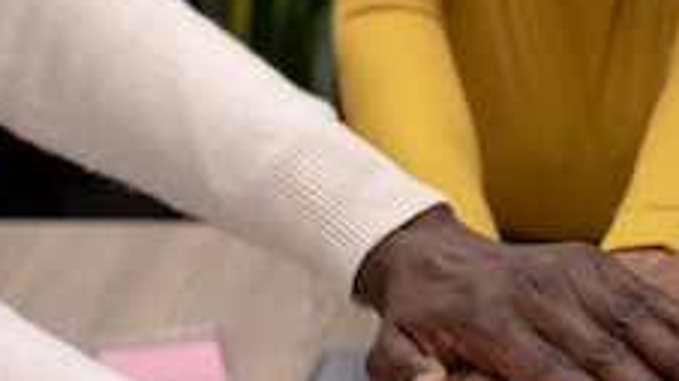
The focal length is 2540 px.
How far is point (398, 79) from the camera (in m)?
1.447
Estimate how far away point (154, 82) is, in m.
1.309
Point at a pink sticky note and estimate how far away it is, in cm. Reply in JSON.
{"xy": [172, 367], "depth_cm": 146.2}
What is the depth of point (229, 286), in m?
1.568
